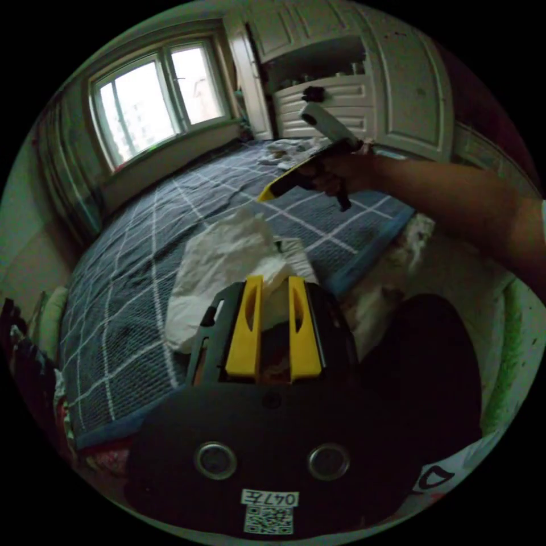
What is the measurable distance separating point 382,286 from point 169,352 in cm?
39.9

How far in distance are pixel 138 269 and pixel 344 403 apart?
598 mm

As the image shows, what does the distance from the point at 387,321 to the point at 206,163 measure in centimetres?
201.8

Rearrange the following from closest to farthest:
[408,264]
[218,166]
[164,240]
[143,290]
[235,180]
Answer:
[408,264], [143,290], [164,240], [235,180], [218,166]

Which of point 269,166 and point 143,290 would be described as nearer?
point 143,290

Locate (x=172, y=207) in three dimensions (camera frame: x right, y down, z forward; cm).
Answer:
(-55.4, -37.5, 71.0)

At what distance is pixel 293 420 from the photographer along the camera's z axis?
40 millimetres

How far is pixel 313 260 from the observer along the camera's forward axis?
0.313 meters

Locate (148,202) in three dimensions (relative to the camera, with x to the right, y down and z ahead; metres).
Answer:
(-1.033, -0.609, 0.974)

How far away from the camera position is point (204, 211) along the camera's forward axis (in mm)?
573

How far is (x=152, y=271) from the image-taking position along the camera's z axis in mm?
387

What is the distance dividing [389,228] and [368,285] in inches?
7.86

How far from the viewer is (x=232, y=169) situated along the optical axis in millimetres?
929

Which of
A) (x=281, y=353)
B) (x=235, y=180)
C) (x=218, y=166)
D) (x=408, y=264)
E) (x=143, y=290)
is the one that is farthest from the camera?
(x=218, y=166)

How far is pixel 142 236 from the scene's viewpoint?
562mm

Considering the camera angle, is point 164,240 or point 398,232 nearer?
point 398,232

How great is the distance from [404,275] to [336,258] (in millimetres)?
154

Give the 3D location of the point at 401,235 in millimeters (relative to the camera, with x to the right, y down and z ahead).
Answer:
(323, -107, 327)

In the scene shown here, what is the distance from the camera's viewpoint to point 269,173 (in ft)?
2.371

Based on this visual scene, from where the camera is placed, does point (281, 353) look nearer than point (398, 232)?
Yes

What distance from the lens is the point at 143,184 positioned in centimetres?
129.9

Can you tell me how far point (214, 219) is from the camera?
1.641 ft

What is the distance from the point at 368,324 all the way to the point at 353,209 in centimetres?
34.6
